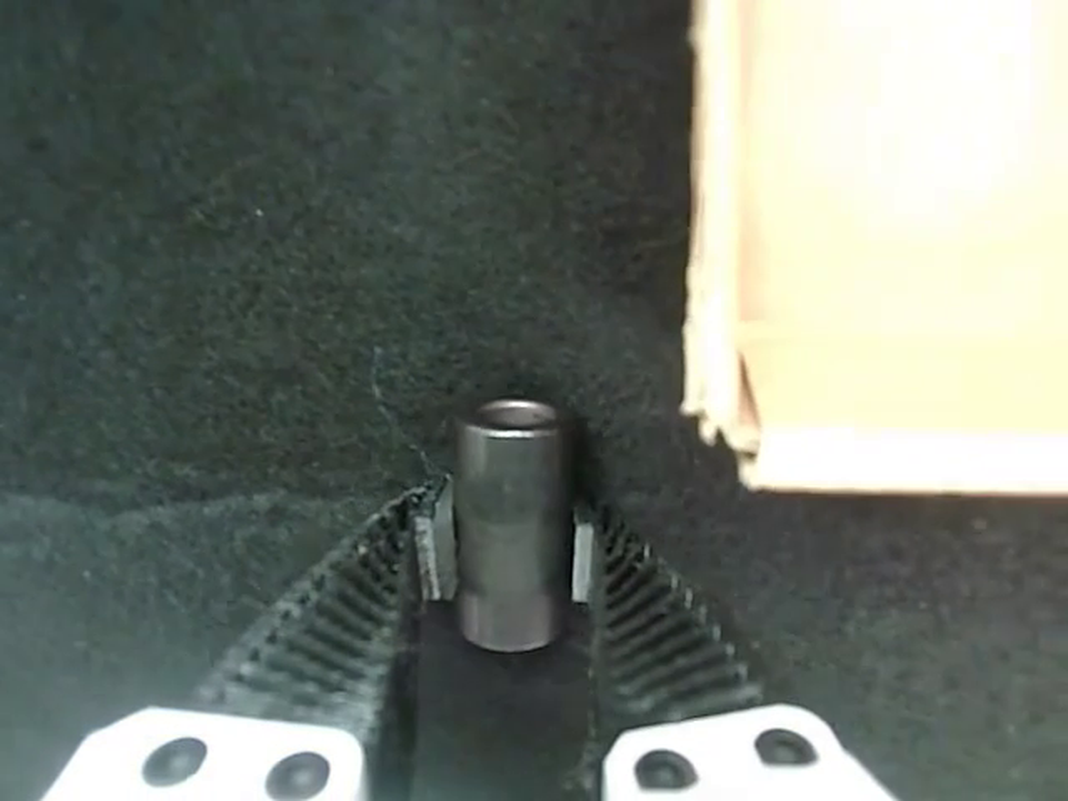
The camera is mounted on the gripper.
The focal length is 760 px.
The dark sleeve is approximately 2 centimeters in width.
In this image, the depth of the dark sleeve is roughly 12 centimeters.
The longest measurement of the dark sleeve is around 4 centimeters.
